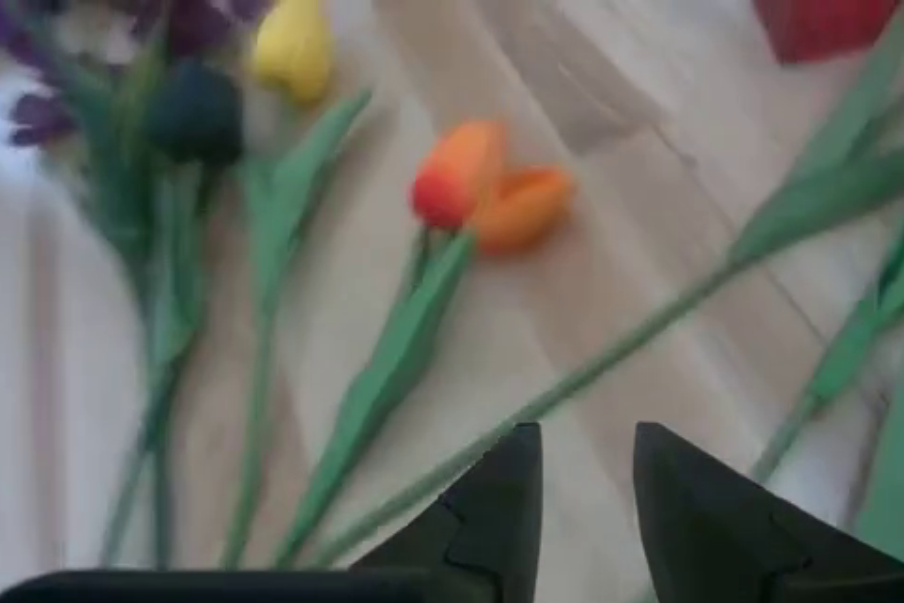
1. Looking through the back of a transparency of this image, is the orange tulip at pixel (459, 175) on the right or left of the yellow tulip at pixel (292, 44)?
Left
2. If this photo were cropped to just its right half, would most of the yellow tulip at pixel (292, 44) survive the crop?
No
